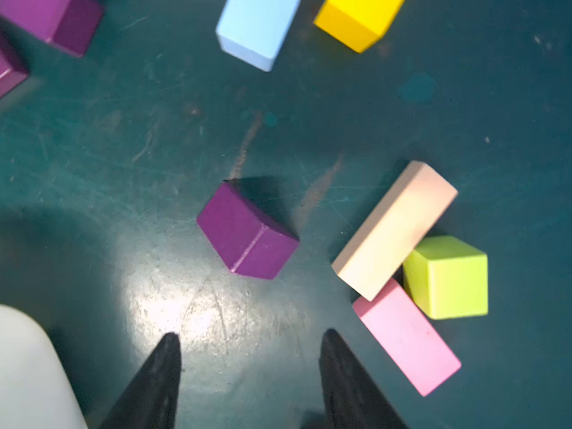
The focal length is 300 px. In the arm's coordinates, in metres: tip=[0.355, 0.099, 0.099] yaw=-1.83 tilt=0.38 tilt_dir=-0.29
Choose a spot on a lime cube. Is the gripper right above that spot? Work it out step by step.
Lime cube: pixel (448, 276)
Where the gripper would land: (243, 277)
Offset right in the picture ≈ 0.103 m
Offset up in the picture ≈ 0.002 m
Picture right, in the arm's axes = (cos(yaw), sin(yaw)) = (cos(-1.83), sin(-1.83)) = (-0.256, -0.967)
Picture up, in the arm's axes = (-sin(yaw), cos(yaw)) = (0.967, -0.256)
Move = offset right * picture right + offset up * picture up = 0.103 * (-0.256, -0.967) + 0.002 * (0.967, -0.256) = (-0.024, -0.100) m
New position = tip + move = (0.355, 0.099) + (-0.024, -0.100) = (0.331, -0.001) m
Length of the move = sqrt((-0.024)^2 + (-0.100)^2) = 0.103 m
Lined up (within 0.02 m)? 0.103 >= 0.02, so no
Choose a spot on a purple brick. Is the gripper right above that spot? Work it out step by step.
Purple brick: pixel (247, 229)
Where the gripper would land: (243, 277)
Offset right in the picture ≈ 0.002 m
Offset up in the picture ≈ 0.024 m
Picture right, in the arm's axes = (cos(yaw), sin(yaw)) = (cos(-1.83), sin(-1.83)) = (-0.256, -0.967)
Picture up, in the arm's axes = (-sin(yaw), cos(yaw)) = (0.967, -0.256)
Move = offset right * picture right + offset up * picture up = 0.002 * (-0.256, -0.967) + 0.024 * (0.967, -0.256) = (0.023, -0.008) m
New position = tip + move = (0.355, 0.099) + (0.023, -0.008) = (0.378, 0.091) m
Length of the move = sqrt(0.023^2 + (-0.008)^2) = 0.024 m
Lined up (within 0.02 m)? 0.024 >= 0.02, so no
